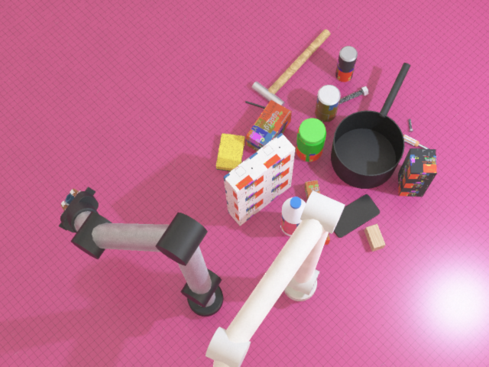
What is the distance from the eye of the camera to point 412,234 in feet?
6.872

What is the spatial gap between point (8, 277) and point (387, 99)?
1188mm

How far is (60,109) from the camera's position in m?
2.254

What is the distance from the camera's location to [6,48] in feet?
7.653

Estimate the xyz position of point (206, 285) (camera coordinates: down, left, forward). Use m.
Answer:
(0.249, 0.092, 1.799)

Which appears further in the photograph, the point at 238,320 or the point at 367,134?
the point at 367,134

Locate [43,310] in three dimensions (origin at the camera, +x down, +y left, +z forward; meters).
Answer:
(0.350, 0.555, 2.041)

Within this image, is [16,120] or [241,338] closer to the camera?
[241,338]

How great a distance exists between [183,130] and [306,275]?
24.44 inches

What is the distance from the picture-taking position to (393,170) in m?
2.101

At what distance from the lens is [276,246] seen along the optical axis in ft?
6.857

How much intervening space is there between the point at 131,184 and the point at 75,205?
0.439m

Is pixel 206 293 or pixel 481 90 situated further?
pixel 481 90

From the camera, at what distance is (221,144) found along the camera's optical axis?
217.4cm

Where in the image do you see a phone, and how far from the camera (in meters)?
(356, 215), 2.109 meters

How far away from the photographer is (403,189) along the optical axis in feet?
6.844

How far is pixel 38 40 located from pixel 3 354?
0.980 metres

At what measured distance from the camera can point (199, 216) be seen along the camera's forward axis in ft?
6.974

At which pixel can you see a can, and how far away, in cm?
[327,103], 210.9 cm
